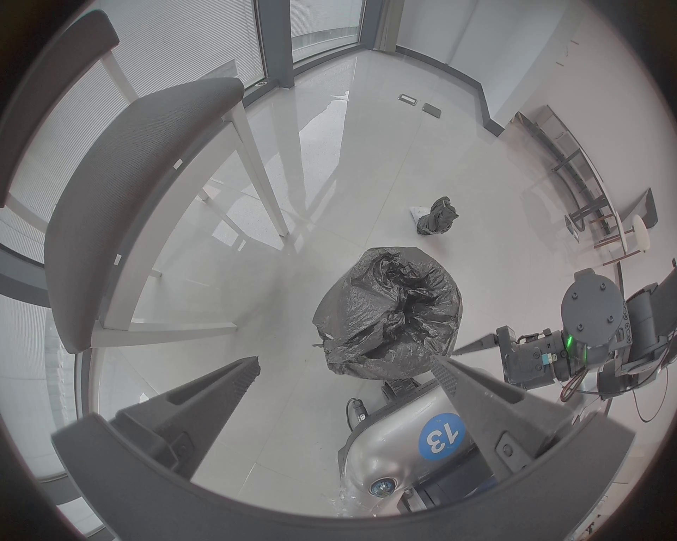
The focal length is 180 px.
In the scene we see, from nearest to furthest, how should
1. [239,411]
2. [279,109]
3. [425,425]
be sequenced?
1. [425,425]
2. [239,411]
3. [279,109]

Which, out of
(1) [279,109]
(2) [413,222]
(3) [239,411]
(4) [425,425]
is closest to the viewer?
(4) [425,425]

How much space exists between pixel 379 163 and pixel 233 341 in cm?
81.9

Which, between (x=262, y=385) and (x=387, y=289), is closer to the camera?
(x=387, y=289)

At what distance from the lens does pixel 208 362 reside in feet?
1.461

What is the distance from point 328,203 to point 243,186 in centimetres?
32.6

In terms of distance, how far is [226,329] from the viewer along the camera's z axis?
0.427 m

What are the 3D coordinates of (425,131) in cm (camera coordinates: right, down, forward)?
(46.9, -74.8, 76.2)

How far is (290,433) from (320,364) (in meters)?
0.244

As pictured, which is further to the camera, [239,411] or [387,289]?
[239,411]

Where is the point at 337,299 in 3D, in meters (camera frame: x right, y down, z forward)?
(0.001, 0.045, 0.292)

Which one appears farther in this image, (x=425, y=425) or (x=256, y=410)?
(x=256, y=410)

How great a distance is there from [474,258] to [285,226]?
687mm

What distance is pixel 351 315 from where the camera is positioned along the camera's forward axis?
0.273 m

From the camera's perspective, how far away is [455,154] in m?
0.739

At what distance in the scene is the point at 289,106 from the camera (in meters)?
0.729

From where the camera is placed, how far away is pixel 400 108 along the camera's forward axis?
2.618 ft

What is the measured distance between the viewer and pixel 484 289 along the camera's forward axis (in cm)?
57.4

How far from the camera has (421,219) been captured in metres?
0.556

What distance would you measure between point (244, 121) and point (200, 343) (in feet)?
1.911

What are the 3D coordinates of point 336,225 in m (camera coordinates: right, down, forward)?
(-0.005, -0.149, 0.582)

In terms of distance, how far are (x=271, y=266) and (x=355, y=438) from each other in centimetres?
48.2

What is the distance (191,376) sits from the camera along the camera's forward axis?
0.427 metres
